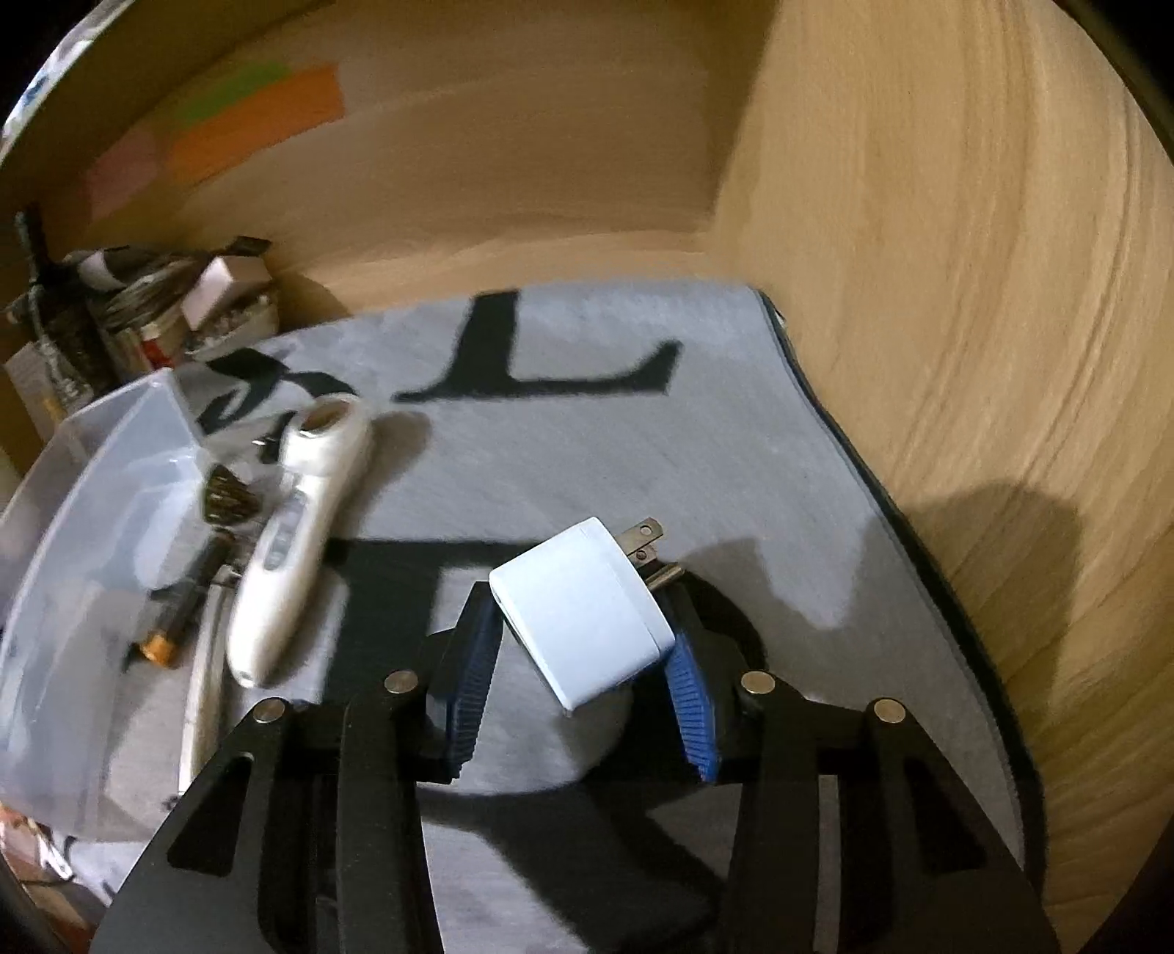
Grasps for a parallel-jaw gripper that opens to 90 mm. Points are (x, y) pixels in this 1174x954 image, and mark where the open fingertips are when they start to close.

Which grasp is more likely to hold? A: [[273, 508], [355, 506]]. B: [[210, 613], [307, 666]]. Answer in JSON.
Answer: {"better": "A", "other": "off_balance"}

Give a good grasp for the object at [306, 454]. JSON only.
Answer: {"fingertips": [[263, 496], [382, 498]]}

